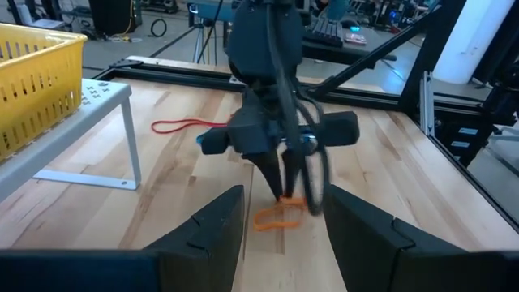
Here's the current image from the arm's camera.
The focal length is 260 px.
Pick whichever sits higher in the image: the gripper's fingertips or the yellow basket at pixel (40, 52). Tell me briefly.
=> In the image, the yellow basket at pixel (40, 52) appears higher than the gripper's fingertips.
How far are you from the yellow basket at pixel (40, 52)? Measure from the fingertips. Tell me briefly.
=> Looks like 0.179 m.
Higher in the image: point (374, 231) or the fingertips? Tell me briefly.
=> The fingertips are higher in the image.
